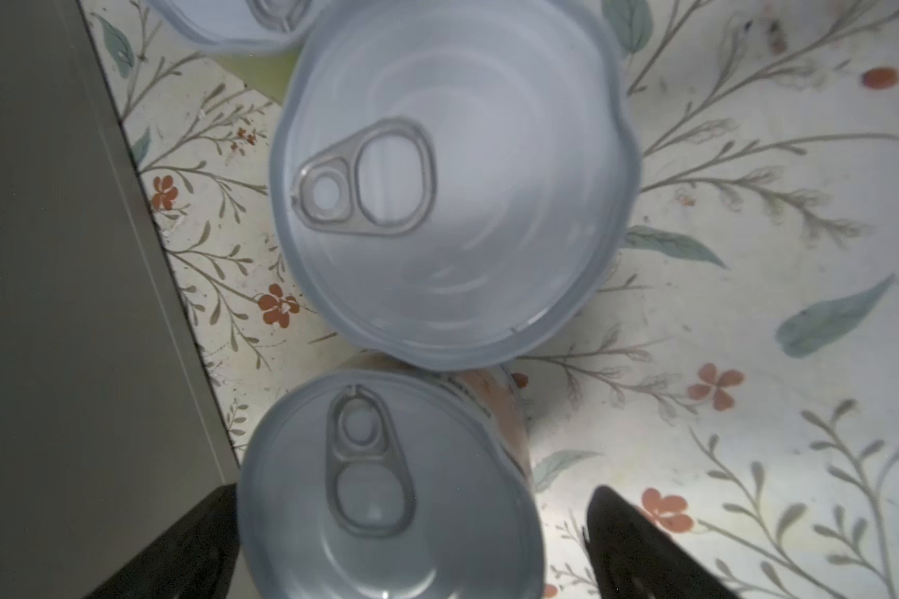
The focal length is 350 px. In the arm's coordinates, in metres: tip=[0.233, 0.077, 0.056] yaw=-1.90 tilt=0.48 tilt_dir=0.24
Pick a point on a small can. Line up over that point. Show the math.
Small can: pixel (389, 526)
Going straight down, the gripper lands at: (410, 506)
Error right in the image ≈ -0.001 m
Error up in the image ≈ 0.004 m
Image right, in the arm's axes = (cos(yaw), sin(yaw)) = (cos(-1.90), sin(-1.90)) = (-0.323, -0.946)
Image up, in the arm's axes = (-sin(yaw), cos(yaw)) = (0.946, -0.323)
Move = error right * image right + error up * image up = -0.001 * (-0.323, -0.946) + 0.004 * (0.946, -0.323) = (0.004, 0.000) m
Target = tip + move = (0.233, 0.077) + (0.004, 0.000) = (0.237, 0.077) m
Distance to move = sqrt(0.004^2 + 0.000^2) = 0.004 m
Already lined up (within 0.02 m)? 0.004 < 0.02, so yes
